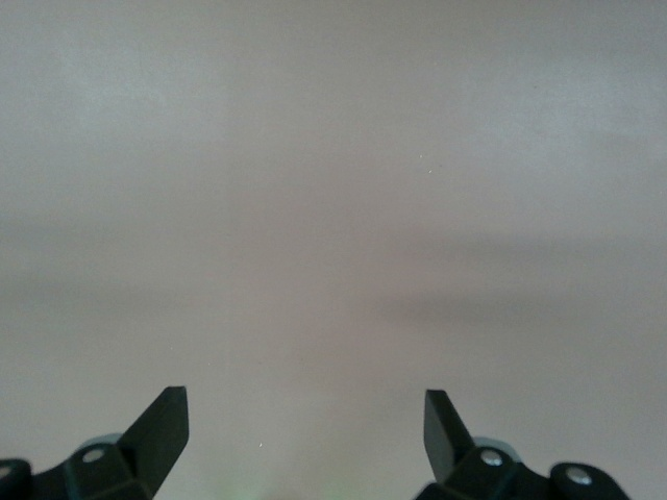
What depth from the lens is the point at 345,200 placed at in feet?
1.738

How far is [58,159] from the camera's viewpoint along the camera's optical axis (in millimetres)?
508

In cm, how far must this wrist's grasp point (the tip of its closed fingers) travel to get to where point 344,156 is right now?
39.8

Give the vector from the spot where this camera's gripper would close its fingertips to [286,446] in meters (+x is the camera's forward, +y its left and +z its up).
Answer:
(0.449, 0.066, -0.238)

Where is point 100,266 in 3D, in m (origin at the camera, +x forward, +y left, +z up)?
(0.541, 0.318, -0.020)

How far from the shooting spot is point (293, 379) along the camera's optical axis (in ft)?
1.927

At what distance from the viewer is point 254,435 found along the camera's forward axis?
1.994 feet

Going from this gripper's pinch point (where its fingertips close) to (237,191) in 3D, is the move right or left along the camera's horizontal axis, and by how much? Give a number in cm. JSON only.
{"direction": "left", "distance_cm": 11.8}

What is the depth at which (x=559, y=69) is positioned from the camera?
0.499 m

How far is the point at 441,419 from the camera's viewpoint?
125 millimetres

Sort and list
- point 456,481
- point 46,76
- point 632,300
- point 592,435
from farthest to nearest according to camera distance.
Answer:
point 592,435 → point 632,300 → point 46,76 → point 456,481

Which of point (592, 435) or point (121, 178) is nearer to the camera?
point (121, 178)

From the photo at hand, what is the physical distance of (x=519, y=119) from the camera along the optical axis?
512mm

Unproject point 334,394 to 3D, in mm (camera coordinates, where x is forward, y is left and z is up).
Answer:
(594, 3, -211)

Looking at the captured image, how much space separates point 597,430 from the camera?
0.615m

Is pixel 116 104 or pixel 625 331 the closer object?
pixel 116 104

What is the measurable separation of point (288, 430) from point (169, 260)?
1.006 ft

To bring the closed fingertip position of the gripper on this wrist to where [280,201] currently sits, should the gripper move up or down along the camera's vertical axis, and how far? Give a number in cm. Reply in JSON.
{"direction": "up", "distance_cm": 12.5}

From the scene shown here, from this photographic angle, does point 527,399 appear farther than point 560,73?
Yes

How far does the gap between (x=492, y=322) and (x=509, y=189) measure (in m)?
0.188

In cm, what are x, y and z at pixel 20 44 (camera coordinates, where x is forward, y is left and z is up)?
(47.7, 37.5, 24.7)

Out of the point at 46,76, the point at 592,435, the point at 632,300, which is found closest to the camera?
the point at 46,76

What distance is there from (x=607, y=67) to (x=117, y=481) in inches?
24.84

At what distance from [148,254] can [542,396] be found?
0.603m

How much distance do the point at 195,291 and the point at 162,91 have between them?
0.853 ft

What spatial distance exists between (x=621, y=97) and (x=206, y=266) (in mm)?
581

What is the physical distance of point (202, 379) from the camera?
0.584 metres
